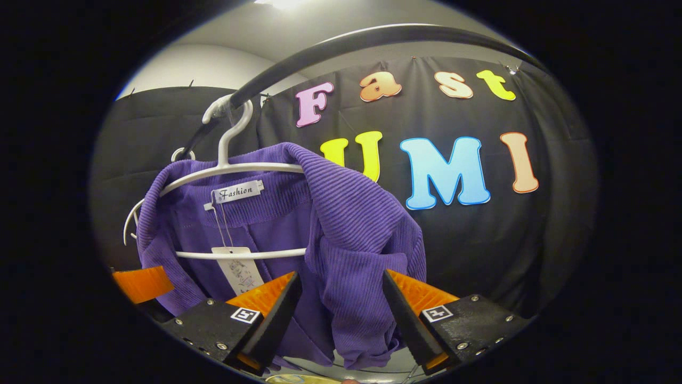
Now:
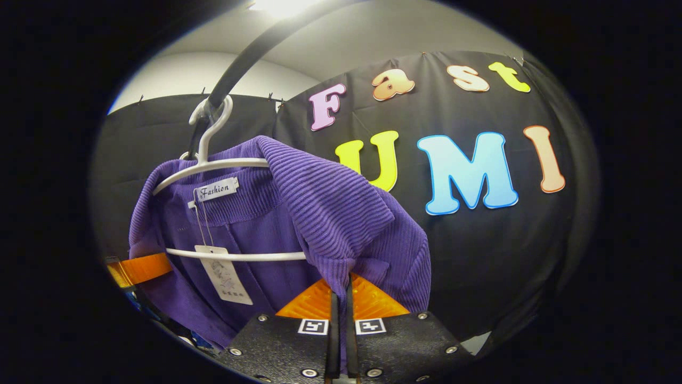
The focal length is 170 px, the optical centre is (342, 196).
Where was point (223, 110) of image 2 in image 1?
[243, 112]
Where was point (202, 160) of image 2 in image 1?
[223, 163]
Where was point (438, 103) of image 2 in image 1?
[422, 107]
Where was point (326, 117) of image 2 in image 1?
[312, 114]
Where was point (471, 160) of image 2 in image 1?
[448, 161]
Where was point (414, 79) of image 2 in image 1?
[401, 82]
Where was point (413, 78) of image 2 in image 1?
[400, 82]
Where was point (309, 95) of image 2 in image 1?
[296, 91]
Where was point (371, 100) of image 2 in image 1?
[357, 100]
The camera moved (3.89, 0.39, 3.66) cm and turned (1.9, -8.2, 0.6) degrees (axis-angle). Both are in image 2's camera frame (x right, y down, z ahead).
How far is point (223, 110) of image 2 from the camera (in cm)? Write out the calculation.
Match in image 1: (243, 112)
Lens distortion: too large to triangulate
Depth by eye ≈ 11.9 cm
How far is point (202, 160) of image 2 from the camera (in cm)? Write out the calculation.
Match in image 1: (223, 163)
Lens distortion: too large to triangulate
Depth by eye ≈ 11.8 cm
